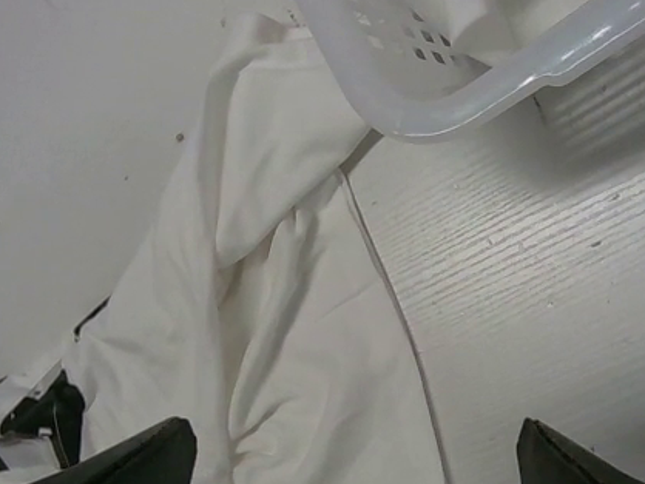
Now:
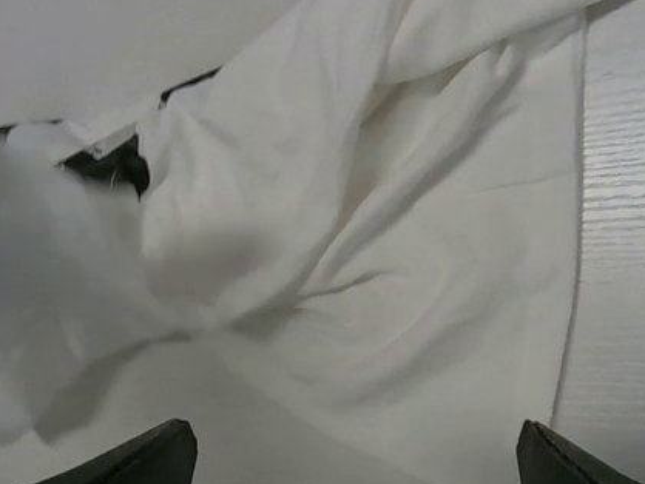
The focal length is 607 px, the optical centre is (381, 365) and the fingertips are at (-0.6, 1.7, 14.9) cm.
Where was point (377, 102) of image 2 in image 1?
[227, 282]
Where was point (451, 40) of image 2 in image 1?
[255, 222]
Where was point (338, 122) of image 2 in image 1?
[199, 305]
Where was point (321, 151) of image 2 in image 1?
[199, 332]
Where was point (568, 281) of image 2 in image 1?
[409, 356]
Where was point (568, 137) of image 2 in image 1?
[366, 255]
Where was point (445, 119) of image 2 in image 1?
[277, 275]
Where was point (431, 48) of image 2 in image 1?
[244, 232]
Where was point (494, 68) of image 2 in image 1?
[294, 229]
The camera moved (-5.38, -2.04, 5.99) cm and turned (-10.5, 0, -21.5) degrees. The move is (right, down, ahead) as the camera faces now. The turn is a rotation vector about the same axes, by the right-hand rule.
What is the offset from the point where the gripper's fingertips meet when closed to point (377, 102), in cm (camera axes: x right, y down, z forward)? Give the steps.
Same point in image 1: (227, 282)
Lens distortion: small
With the camera's turn undone = (227, 282) rotated by (10.5, 0, 21.5) degrees = (284, 112)
Disparity in x = 284 - 377 = -93 px
Pixels from centre = 284 - 381 = -97 px
Depth = (focal length * move right - pixels from centre * move ahead) / disparity = (607 * (-5.38) - (-97) * 5.99) / (-93) = (-3265.66 - (-581.03)) / (-93) = -2684.63 / (-93) = 28.9 cm
Right of the camera = (x - centre x) * depth / focal length = (377 - 381) * 28.9 / 607 = -0.2 cm
Down from the camera = (y - centre y) * depth / focal length = (102 - 365) * 28.9 / 607 = -12.5 cm
Offset = (right, down, depth) - fingertips = (-0.2, -12.5, 28.9) - (-0.6, 1.7, 14.9) = (0.4, -14.2, 14.0) cm
Between the fingers? no
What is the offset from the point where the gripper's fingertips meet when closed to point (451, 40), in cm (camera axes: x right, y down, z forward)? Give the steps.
Same point in image 1: (255, 222)
Lens distortion: small
With the camera's turn undone = (255, 222) rotated by (10.5, 0, 21.5) degrees = (333, 60)
Disparity in x = 333 - 451 = -118 px
Pixels from centre = 333 - 381 = -48 px
Depth = (focal length * move right - pixels from centre * move ahead) / disparity = (607 * (-5.38) - (-48) * 5.99) / (-118) = (-3265.66 - (-287.52)) / (-118) = -2978.14 / (-118) = 25.2 cm
Right of the camera ≈ 2.9 cm
Down from the camera ≈ -13.6 cm
Offset = (right, down, depth) - fingertips = (2.9, -13.6, 25.2) - (-0.6, 1.7, 14.9) = (3.5, -15.3, 10.3) cm
Between the fingers? no
